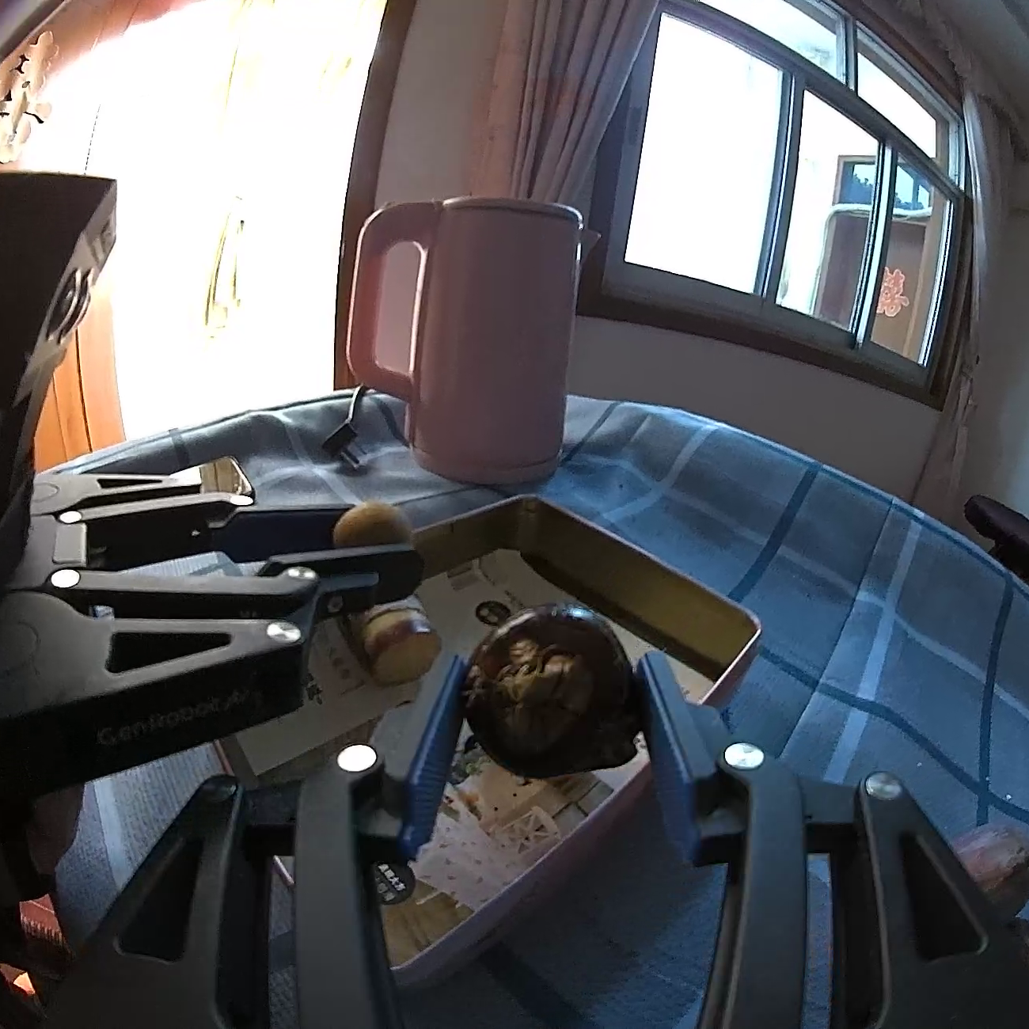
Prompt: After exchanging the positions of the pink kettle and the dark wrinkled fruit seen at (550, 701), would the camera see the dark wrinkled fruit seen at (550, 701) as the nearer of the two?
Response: no

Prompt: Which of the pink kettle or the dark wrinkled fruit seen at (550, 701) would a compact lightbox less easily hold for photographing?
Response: the pink kettle

